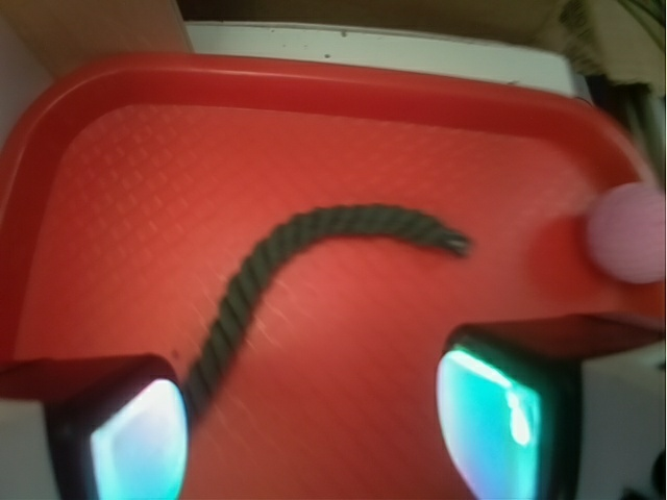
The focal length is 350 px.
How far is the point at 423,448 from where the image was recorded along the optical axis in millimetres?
136

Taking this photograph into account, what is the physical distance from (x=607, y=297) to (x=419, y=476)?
0.120m

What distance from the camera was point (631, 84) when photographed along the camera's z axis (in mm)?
179

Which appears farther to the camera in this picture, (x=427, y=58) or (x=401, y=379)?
(x=427, y=58)

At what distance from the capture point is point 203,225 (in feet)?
0.513

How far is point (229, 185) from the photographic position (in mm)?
161

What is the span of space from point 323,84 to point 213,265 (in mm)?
99

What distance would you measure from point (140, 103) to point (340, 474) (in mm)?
196

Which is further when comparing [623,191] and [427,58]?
[427,58]

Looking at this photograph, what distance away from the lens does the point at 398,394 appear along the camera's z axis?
14.1cm

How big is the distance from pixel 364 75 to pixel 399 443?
164 mm

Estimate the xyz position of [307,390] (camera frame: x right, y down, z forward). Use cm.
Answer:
(-0.4, 5.6, 14.1)

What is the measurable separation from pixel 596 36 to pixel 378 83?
0.148 m

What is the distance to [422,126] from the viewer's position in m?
0.172

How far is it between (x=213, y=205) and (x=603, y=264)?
175mm

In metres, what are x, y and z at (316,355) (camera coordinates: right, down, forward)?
(0.000, 0.042, 0.144)

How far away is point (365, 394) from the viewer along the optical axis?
0.141m

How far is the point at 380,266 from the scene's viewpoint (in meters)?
0.154

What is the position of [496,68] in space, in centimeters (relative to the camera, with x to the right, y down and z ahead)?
(10.1, -10.5, 18.4)

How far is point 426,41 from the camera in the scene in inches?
7.34
